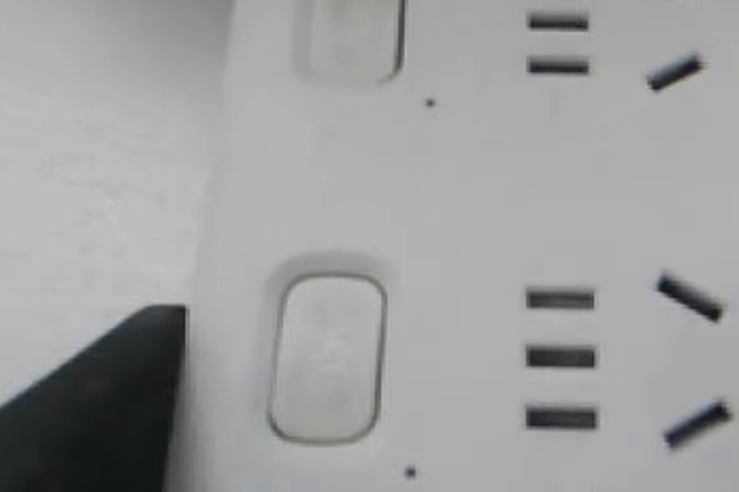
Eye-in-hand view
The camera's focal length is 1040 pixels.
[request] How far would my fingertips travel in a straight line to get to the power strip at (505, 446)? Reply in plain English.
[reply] I'd put it at 0.013 m.
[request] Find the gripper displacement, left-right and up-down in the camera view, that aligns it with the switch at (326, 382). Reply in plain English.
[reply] That's 0.020 m to the left and 0.010 m up.
